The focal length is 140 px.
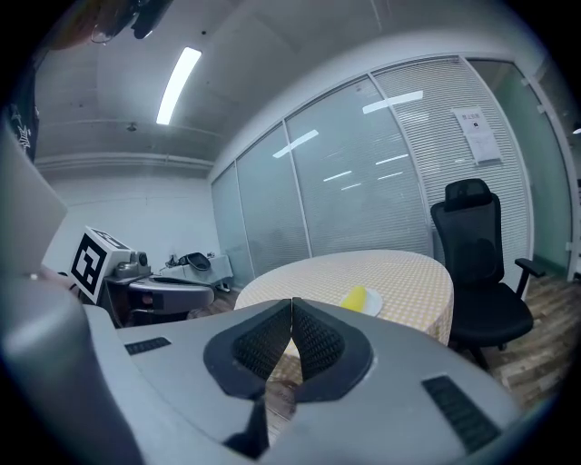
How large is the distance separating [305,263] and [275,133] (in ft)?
5.26

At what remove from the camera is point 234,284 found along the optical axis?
8.420 ft

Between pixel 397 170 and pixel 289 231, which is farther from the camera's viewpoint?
pixel 289 231

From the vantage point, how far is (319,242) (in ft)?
4.45

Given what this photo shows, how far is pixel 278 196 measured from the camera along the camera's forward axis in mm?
1599

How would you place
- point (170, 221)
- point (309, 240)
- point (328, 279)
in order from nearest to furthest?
point (328, 279), point (309, 240), point (170, 221)

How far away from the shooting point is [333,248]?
1.27 meters

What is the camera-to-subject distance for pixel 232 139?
2060 mm

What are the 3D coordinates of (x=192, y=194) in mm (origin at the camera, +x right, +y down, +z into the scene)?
(-2102, -808, 2513)

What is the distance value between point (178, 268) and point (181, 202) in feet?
4.48

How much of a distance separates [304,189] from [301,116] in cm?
85.9

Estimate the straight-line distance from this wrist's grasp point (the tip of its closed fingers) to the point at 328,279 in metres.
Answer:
0.58

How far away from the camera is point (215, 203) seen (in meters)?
2.65

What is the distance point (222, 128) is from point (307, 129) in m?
2.08

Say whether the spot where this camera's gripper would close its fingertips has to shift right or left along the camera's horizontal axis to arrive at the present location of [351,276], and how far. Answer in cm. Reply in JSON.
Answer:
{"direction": "right", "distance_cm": 28.3}

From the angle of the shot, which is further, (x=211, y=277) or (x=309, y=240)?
(x=211, y=277)

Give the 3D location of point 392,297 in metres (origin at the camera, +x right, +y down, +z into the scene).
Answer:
(0.308, 0.198, 0.340)

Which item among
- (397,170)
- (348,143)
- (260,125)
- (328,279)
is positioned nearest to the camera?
(328,279)

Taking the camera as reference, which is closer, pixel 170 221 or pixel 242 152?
pixel 242 152

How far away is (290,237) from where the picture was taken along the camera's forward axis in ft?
5.11

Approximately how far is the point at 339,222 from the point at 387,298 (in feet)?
3.03

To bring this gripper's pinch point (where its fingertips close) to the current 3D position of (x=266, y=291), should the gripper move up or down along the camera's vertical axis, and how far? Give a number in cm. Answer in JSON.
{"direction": "down", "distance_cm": 22.8}

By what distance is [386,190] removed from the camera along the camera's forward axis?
3.073 feet

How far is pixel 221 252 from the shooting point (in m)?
2.72

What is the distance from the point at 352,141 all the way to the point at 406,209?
731 mm

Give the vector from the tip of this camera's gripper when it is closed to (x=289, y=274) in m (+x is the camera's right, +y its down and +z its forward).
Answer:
(-0.007, 0.205, 0.712)

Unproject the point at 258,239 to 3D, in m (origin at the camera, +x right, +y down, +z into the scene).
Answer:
(-0.469, 0.095, 1.911)
